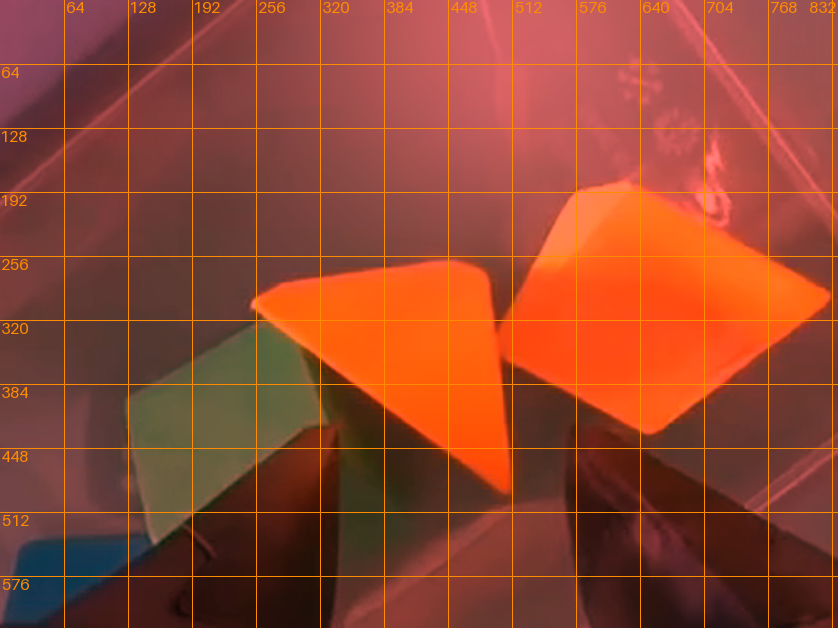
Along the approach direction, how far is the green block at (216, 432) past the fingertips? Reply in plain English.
0.012 metres ahead.
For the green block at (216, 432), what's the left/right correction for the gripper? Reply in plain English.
That's 0.035 metres to the left.
